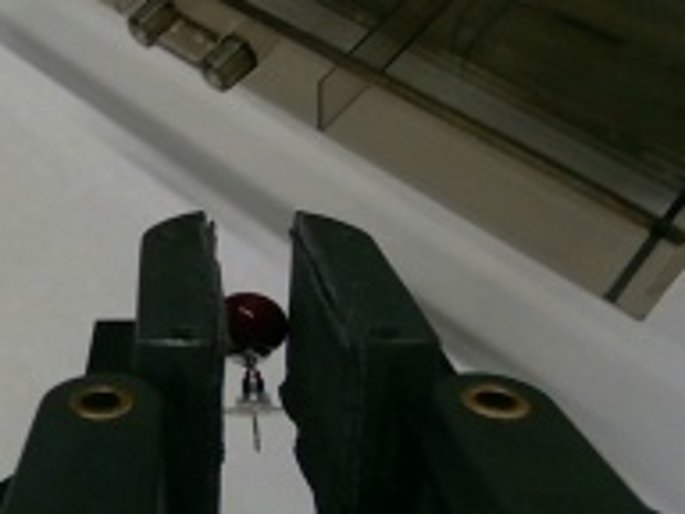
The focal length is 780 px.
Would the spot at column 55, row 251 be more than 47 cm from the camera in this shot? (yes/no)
no
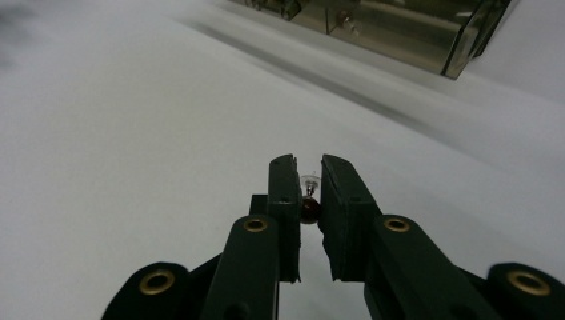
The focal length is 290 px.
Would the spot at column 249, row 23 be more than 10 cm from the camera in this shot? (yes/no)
yes
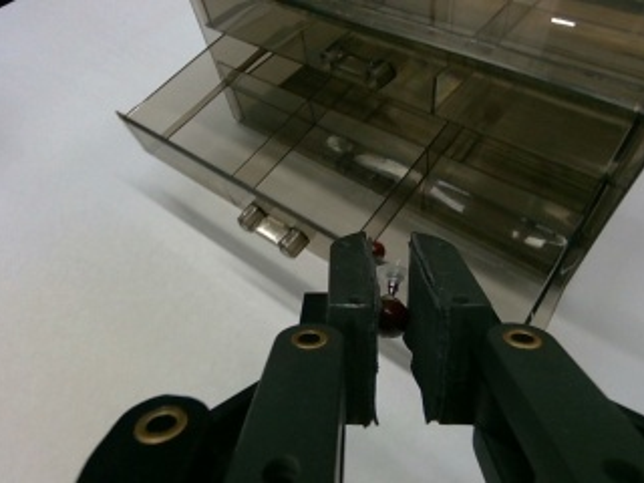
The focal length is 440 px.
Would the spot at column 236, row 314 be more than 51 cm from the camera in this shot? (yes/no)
no
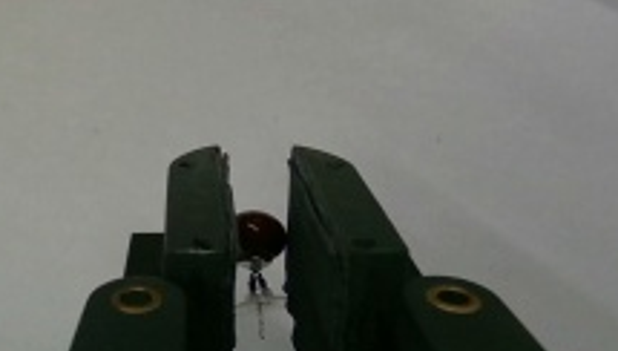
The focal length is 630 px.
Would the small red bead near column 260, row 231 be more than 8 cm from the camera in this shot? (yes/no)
yes
